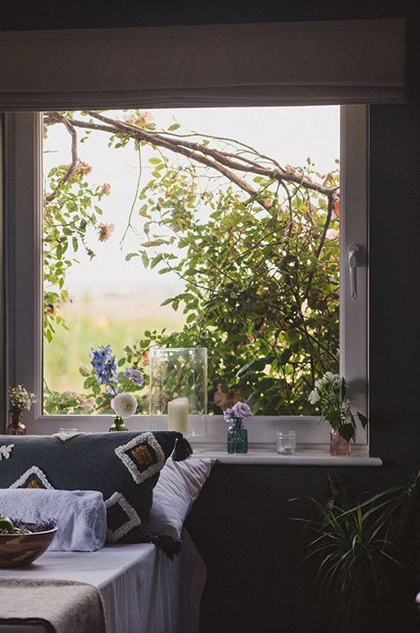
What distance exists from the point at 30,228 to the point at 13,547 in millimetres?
1623

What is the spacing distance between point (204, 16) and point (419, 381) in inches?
65.0

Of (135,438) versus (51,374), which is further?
(51,374)

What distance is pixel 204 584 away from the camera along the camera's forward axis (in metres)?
3.39

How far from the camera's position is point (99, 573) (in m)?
2.46

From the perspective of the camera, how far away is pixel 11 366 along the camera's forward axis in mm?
3732

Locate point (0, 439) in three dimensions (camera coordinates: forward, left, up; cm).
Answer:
(317, 73, -43)

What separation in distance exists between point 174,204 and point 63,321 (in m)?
0.67

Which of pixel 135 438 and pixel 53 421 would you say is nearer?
pixel 135 438

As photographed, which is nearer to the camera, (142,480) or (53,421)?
(142,480)

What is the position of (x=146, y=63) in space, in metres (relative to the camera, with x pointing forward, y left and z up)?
(3.53, 0.25, 0.98)

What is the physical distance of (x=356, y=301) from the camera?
3.57 m

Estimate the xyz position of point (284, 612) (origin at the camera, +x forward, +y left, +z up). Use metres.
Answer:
(3.45, -0.28, -1.12)

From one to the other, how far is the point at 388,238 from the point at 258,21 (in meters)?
0.99

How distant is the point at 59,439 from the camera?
10.2 feet

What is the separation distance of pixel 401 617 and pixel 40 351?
1745 millimetres

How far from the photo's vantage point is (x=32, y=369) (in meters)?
3.72

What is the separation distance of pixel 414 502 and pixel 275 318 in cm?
93

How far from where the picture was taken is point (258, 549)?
3.46 m

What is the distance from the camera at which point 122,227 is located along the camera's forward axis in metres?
3.76

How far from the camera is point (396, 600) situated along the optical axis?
3.32 metres
